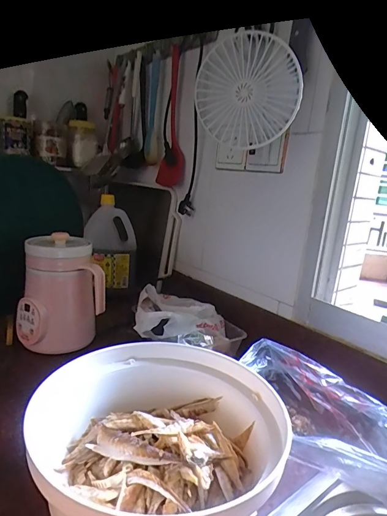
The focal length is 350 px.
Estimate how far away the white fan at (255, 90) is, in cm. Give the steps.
Endpoints: (247, 29), (247, 150)
Physical span ≈ 17.8 cm
Span in the image = 150 − 29 = 121 px
Depth = focal length × physical span ÷ span in the image = 350 × 17.8 ÷ 121 = 51.5 cm
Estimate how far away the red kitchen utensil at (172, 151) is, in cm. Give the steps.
Endpoints: (179, 48), (161, 186)
Physical span ≈ 31.9 cm
Span in the image = √((179 − 161)² + (186 − 48)²) = 139 px
Depth = focal length × physical span ÷ span in the image = 350 × 31.9 ÷ 139 = 80.3 cm
